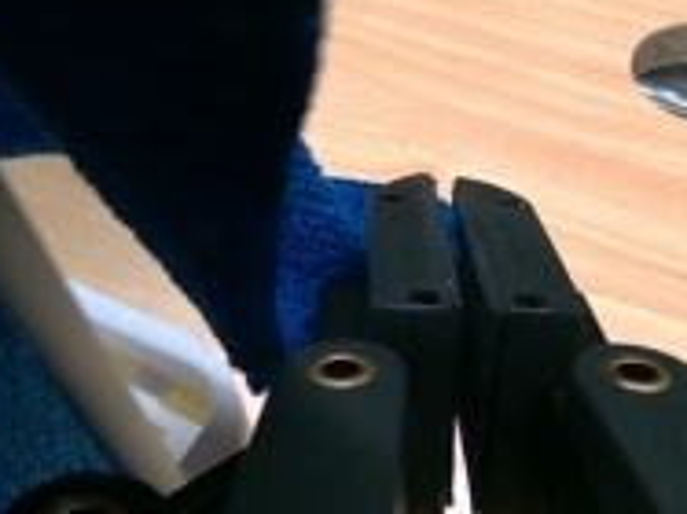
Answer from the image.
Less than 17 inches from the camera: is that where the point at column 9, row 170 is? yep
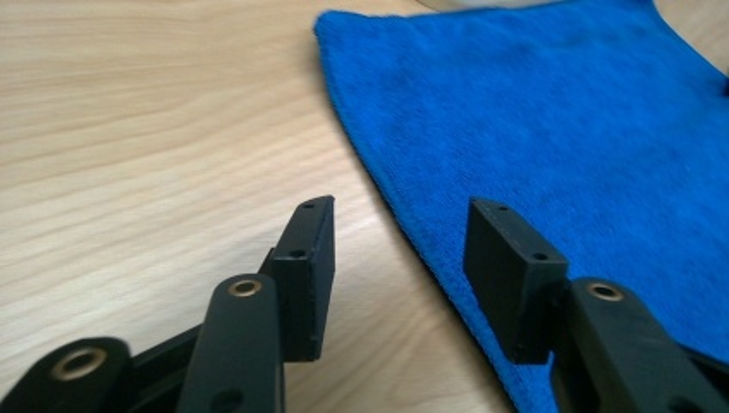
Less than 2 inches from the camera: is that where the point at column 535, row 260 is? nope
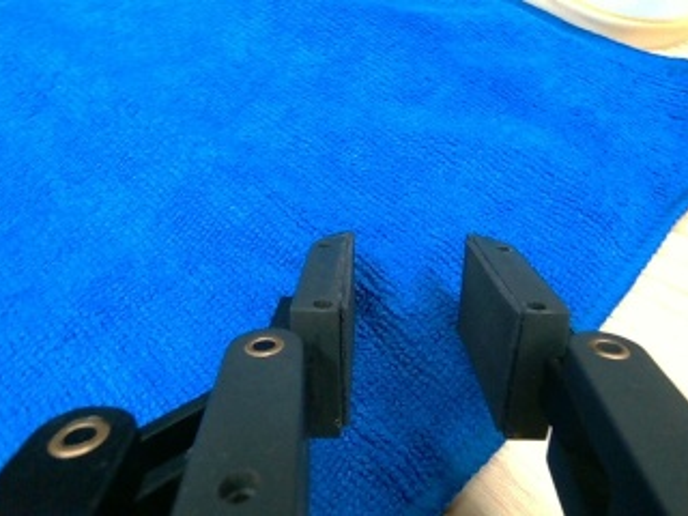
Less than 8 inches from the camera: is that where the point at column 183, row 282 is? yep
